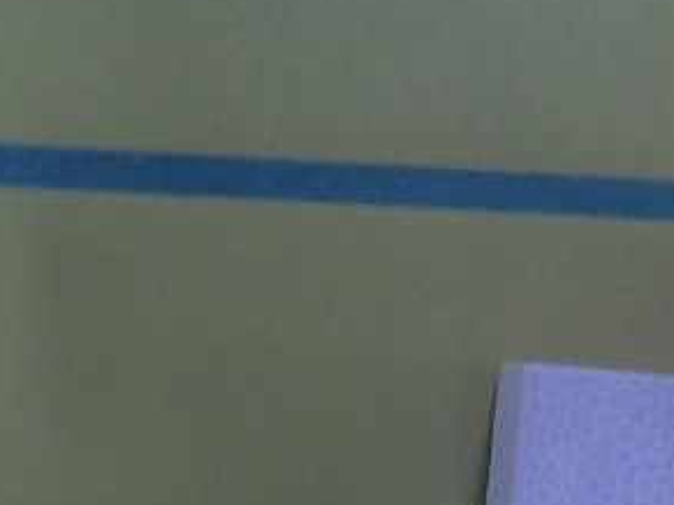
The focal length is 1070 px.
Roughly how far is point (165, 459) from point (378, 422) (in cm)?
5.3

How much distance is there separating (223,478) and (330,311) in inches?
1.93

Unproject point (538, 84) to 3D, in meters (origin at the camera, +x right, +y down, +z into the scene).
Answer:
(0.050, -0.042, 0.269)

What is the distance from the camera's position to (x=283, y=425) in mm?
266

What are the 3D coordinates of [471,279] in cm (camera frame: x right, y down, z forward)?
(3.4, 0.7, 26.6)

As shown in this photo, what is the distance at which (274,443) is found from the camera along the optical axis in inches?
10.47

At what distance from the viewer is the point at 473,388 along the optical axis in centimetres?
26.4

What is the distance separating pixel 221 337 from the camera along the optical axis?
26.9 cm

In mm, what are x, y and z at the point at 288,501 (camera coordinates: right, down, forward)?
(-12, 62, 265)

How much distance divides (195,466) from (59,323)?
4.8cm

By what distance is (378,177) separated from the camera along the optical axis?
270 millimetres

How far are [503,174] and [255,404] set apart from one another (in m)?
0.084

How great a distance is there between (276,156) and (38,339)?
73 mm

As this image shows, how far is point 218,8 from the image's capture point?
27.5cm

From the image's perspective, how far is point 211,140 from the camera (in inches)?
10.73

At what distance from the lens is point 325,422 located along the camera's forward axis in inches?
10.46

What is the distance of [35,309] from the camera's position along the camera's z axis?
27.2 centimetres

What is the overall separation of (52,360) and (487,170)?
11.7 cm
